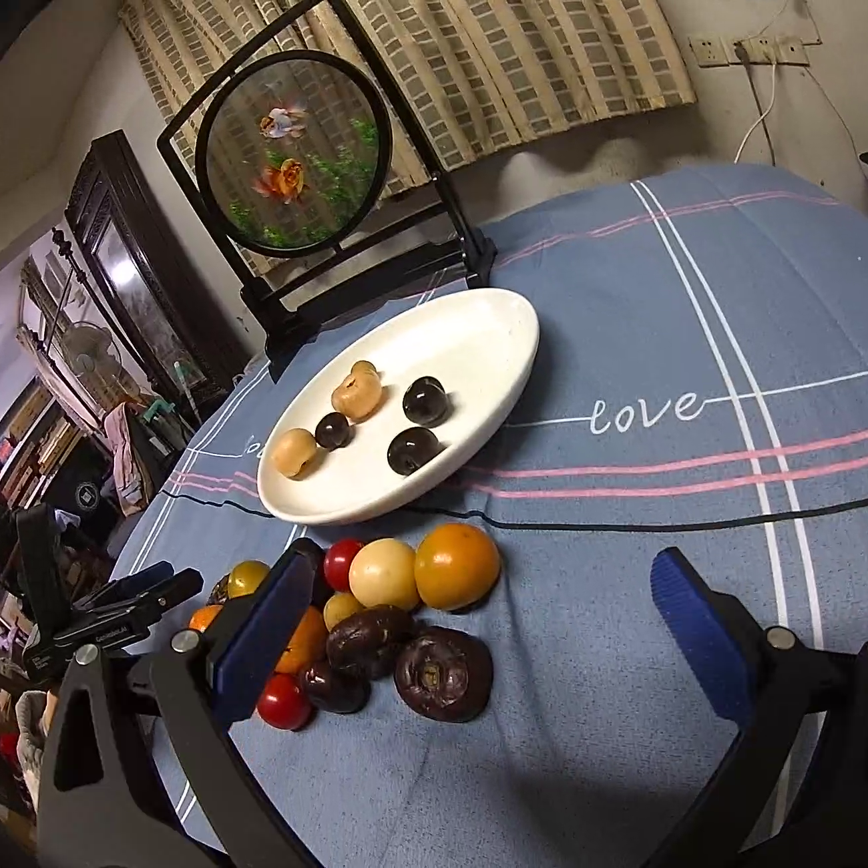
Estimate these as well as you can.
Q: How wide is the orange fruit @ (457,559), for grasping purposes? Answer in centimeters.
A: 3.8
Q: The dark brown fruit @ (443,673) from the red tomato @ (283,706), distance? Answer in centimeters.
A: 9.2
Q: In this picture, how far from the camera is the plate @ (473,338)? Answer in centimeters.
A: 34.3
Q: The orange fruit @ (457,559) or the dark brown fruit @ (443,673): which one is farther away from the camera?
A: orange fruit
